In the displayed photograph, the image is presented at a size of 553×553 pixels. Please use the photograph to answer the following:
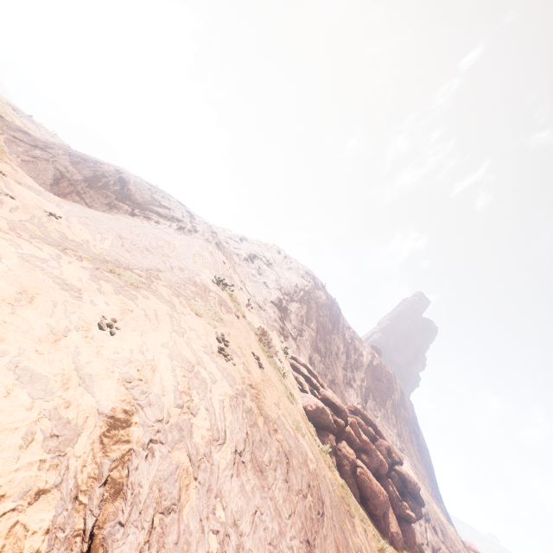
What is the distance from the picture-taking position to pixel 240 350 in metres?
10.1

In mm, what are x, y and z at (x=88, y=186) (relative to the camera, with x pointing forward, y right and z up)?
(19484, -13243, 6363)

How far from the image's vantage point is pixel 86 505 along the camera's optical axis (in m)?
2.93

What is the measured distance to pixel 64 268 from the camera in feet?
20.4

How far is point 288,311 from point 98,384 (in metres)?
25.9

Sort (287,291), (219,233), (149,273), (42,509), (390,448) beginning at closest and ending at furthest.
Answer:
(42,509) < (149,273) < (390,448) < (287,291) < (219,233)

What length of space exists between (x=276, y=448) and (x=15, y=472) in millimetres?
6000

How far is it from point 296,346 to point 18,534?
25.0 meters

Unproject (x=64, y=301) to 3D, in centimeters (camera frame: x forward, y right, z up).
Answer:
(494, -379, -44)

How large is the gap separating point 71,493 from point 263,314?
68.2 feet

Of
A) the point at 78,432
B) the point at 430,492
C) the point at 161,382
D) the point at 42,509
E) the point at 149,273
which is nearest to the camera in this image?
the point at 42,509

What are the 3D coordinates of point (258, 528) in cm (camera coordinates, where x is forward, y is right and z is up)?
(530, -34, -483)

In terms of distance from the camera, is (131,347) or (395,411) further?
(395,411)

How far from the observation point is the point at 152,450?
4.08 metres

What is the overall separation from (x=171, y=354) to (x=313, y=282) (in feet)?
116

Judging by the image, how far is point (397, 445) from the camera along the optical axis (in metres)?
46.8

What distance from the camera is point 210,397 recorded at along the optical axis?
618 cm

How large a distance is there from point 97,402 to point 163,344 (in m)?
2.48

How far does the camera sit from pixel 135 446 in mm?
3865

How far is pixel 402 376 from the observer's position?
72.2 meters

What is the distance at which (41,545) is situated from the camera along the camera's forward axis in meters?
2.45

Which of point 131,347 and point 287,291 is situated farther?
point 287,291

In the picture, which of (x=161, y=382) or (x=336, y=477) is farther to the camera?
(x=336, y=477)
